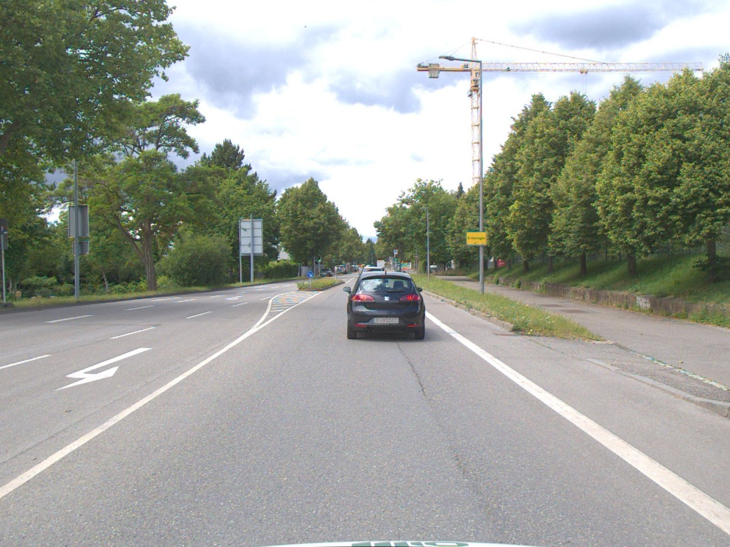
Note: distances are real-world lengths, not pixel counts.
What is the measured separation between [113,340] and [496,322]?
34.8 ft

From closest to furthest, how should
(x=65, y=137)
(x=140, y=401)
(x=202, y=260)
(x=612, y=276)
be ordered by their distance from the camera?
(x=140, y=401) < (x=65, y=137) < (x=612, y=276) < (x=202, y=260)

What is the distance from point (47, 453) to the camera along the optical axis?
6166 millimetres

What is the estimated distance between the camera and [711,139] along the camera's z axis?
2514 cm

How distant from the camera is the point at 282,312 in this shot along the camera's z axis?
79.5 feet

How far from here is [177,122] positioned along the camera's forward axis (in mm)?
45399

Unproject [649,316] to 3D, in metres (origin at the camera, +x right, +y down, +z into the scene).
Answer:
(10.42, 1.50, 26.92)

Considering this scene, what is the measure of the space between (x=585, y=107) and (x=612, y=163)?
1736 cm

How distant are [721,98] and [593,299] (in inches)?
537

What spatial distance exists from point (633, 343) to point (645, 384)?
26.3 feet

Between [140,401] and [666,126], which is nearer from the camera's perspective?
[140,401]

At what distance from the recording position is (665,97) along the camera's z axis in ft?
87.5

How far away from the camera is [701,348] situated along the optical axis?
16.5 metres

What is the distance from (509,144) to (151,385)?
4734 centimetres

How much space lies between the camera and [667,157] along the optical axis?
82.8 ft

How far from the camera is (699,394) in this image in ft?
29.5

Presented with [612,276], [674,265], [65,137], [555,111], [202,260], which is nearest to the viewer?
[65,137]

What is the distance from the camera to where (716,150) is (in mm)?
24937

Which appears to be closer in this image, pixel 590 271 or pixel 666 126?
pixel 666 126

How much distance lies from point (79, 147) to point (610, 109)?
2448 cm

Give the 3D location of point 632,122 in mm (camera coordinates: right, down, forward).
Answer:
(9996, -5389, 27435)

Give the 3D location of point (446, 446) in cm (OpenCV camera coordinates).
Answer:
(72, 145, 647)

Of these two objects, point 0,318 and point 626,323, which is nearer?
point 0,318
